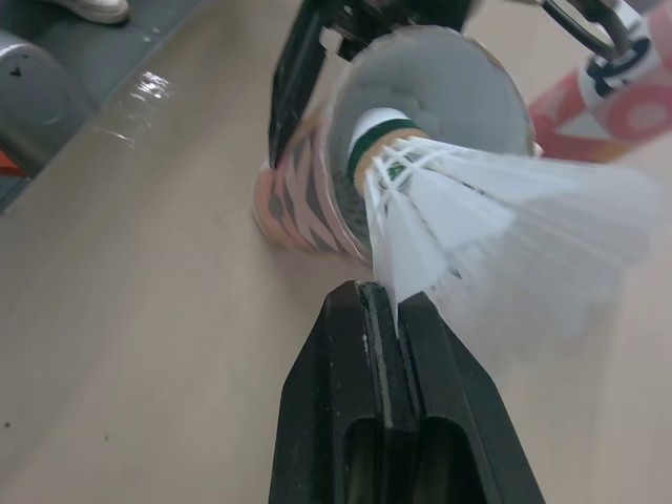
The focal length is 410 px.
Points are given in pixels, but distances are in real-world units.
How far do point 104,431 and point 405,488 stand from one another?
158 mm

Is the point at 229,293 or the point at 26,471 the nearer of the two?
the point at 26,471

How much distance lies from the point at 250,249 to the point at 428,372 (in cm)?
16.9

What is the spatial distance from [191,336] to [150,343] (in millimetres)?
18

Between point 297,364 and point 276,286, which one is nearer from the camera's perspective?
point 297,364

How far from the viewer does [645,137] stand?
0.786ft

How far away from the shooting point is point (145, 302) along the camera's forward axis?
0.190m

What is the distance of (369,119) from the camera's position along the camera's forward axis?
125mm

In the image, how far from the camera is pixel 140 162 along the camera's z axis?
209mm

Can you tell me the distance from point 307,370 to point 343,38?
152 millimetres

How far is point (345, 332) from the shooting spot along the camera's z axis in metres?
0.068

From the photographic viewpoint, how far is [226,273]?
0.687 feet

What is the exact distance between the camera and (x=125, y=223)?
19.7 cm

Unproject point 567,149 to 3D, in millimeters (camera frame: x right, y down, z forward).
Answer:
(157, -71, 273)

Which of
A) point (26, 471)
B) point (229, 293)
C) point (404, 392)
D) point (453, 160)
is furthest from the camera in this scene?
point (229, 293)

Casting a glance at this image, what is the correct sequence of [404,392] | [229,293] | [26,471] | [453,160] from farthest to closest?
[229,293]
[26,471]
[453,160]
[404,392]

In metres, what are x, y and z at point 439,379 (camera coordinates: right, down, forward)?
(0.015, 0.018, 0.060)

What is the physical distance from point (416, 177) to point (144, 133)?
17.5 cm

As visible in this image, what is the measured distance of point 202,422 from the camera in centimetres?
18.5

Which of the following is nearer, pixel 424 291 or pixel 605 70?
pixel 424 291

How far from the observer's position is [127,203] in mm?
200

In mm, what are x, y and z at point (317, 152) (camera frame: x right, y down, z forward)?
(-5, -30, 122)
